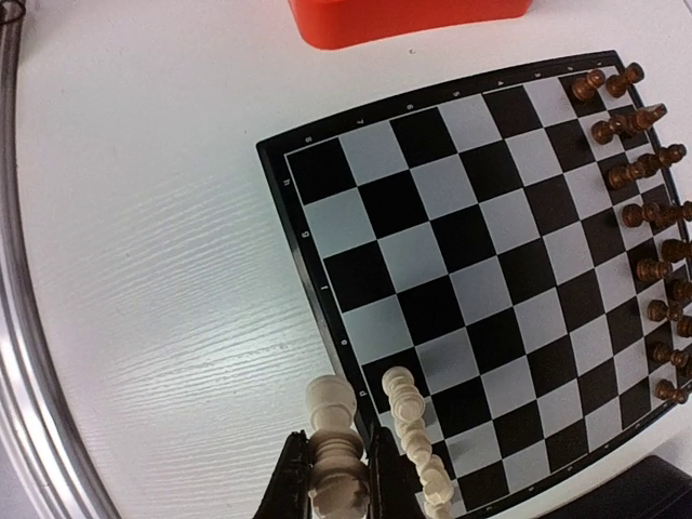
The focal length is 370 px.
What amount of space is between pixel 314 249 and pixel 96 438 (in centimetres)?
22.5

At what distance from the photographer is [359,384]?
0.663 ft

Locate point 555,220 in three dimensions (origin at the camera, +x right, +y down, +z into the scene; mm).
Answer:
(133, -25, 200)

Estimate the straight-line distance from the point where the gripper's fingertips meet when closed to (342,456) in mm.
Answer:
8

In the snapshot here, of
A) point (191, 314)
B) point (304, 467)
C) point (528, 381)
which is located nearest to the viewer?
point (304, 467)

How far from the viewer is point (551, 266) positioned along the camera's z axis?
0.655ft

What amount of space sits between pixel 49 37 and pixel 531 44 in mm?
422

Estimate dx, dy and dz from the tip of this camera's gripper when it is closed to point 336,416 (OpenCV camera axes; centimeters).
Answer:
(0.0, -0.6, 0.9)

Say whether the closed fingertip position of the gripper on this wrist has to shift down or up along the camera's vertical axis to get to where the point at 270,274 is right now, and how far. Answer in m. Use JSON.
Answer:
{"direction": "up", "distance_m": 0.044}

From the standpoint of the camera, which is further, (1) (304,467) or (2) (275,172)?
(2) (275,172)

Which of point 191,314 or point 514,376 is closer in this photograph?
point 514,376

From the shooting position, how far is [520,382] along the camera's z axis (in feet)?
0.652

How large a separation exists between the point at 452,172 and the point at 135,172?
0.677 ft

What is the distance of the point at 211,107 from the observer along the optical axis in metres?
0.225

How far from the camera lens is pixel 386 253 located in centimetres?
20.3

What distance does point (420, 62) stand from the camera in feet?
0.726

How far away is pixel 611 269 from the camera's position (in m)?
0.198

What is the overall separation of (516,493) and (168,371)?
24.8 centimetres

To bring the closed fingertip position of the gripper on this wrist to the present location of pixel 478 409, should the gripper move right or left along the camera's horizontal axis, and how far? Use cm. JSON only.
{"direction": "right", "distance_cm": 8.4}

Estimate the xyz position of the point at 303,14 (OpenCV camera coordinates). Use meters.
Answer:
(-0.021, -0.149, 0.192)

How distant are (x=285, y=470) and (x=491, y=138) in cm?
20.5

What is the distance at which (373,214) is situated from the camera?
204 millimetres

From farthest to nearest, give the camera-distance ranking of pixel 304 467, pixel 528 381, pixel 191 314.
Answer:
1. pixel 191 314
2. pixel 528 381
3. pixel 304 467

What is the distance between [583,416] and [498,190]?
0.161 meters

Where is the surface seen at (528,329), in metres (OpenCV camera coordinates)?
(0.113, 0.041, 0.199)

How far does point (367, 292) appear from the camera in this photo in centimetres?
20.3

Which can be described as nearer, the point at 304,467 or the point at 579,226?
the point at 304,467
